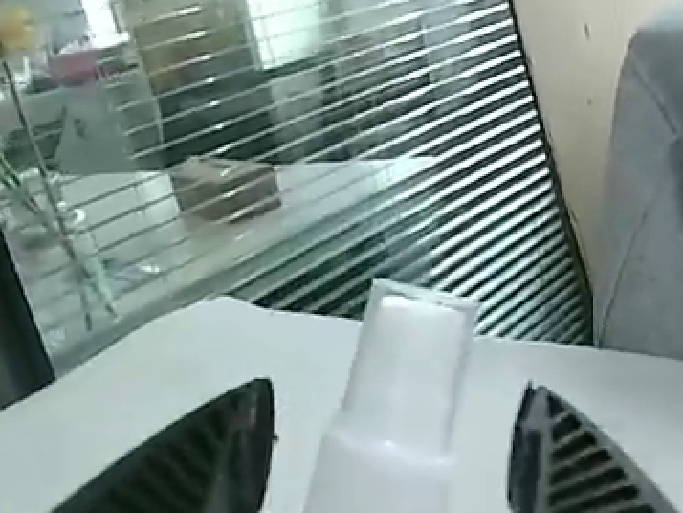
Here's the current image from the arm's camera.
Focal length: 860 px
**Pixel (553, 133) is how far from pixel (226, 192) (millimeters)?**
540 millimeters.

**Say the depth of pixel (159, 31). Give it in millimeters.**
889 millimeters.

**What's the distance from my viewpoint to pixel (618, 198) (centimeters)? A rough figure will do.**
55 centimeters.

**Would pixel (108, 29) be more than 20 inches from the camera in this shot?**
Yes.

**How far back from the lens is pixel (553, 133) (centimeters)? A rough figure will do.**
126 centimeters.

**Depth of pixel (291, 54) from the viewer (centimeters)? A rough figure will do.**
102 centimeters.

